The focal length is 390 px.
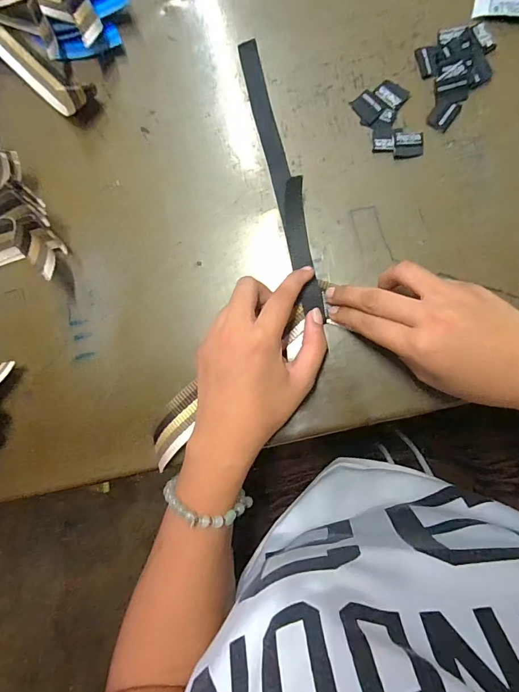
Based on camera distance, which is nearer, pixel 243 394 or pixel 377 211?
pixel 243 394

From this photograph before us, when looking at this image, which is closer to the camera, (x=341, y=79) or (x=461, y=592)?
(x=461, y=592)

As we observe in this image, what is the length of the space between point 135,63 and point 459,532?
0.456 meters

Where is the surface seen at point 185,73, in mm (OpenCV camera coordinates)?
(-64, -237, 337)

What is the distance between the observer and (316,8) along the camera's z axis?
1.085 ft

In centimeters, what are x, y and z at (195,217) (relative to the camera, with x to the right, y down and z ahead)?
(-5.4, -10.8, 32.5)

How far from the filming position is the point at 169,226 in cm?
32.7

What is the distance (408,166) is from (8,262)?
0.350 m

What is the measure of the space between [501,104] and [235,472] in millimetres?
345

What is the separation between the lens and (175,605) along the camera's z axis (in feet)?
0.875

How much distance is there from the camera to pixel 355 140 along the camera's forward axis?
316 mm

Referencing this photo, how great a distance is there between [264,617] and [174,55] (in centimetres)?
42.9

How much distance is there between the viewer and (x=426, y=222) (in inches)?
11.97

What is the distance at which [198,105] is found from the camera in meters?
0.332

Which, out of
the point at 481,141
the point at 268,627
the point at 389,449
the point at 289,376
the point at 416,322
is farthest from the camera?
the point at 389,449

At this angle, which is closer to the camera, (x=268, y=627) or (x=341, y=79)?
(x=268, y=627)

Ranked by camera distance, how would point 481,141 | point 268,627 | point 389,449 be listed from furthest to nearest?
point 389,449 → point 481,141 → point 268,627

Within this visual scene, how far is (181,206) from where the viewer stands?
12.87 inches

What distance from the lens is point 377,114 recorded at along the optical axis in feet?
1.024

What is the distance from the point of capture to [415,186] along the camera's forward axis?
30.8cm

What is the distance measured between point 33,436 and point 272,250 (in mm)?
256

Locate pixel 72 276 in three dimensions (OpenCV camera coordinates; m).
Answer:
(-0.161, -0.059, 0.334)

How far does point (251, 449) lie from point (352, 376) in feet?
0.325
